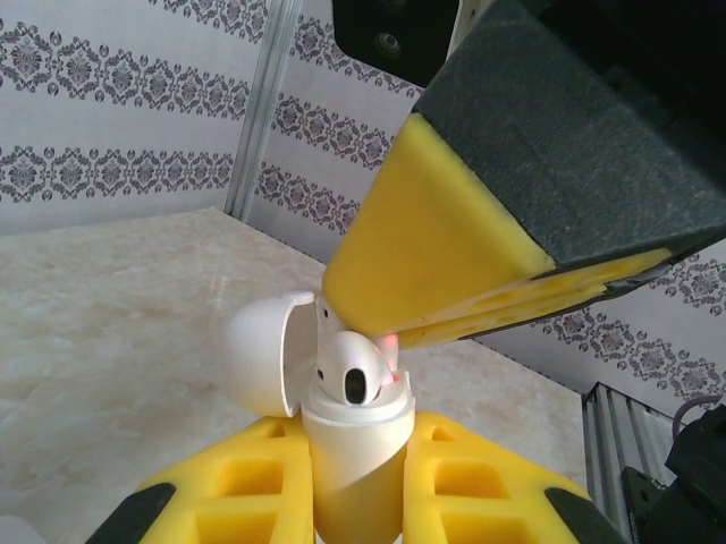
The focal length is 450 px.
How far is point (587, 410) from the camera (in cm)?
63.1
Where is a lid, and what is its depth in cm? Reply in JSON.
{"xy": [268, 346], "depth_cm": 7.6}
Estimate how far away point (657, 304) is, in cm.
64.3
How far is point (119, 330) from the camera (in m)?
0.445
